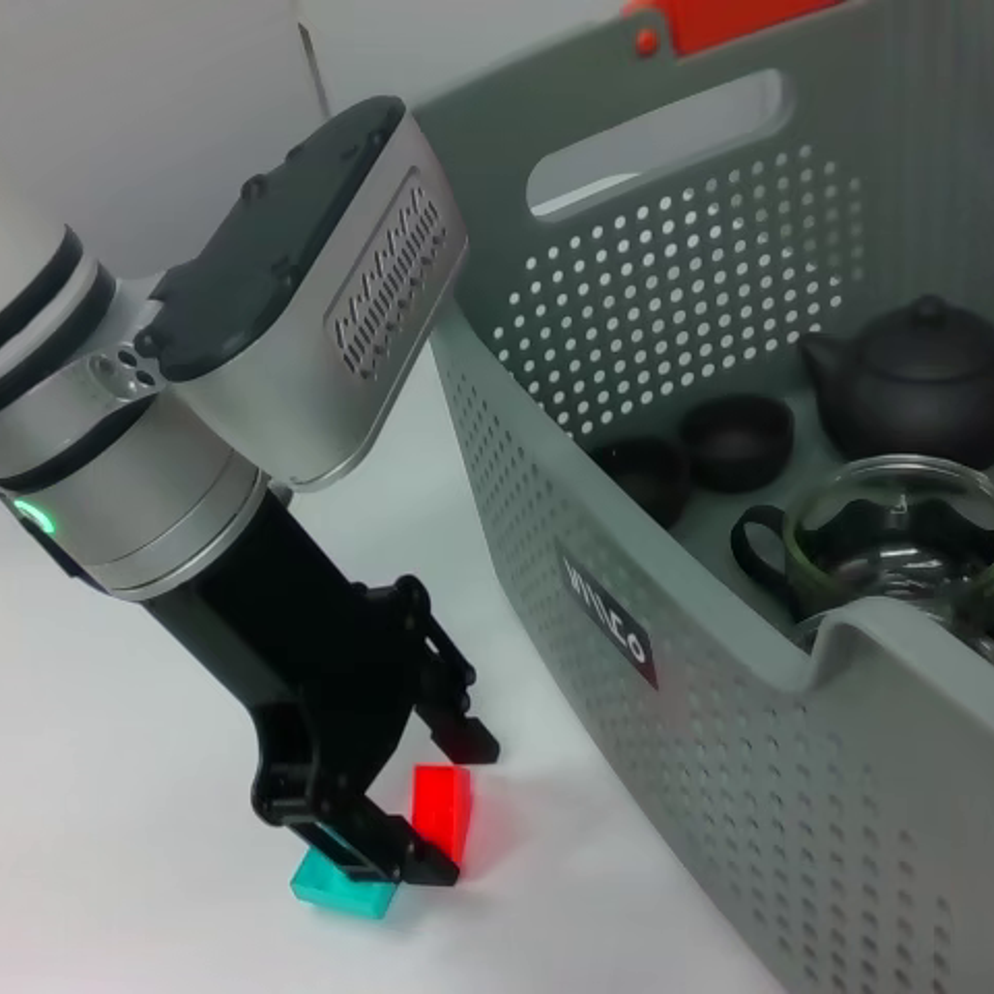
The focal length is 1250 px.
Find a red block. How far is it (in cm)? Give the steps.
Location: (440, 819)
Edges: (442, 765), (442, 850)
Span in the image = 850 - 765 = 85 px
Physical span ≈ 2.7 cm
Depth = focal length × physical span / span in the image = 1250 × 2.7 / 85 = 39.7 cm
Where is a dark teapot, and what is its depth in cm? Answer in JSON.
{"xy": [928, 384], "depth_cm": 48.4}
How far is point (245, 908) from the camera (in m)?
0.419
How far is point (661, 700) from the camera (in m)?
0.331
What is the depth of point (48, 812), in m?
0.473
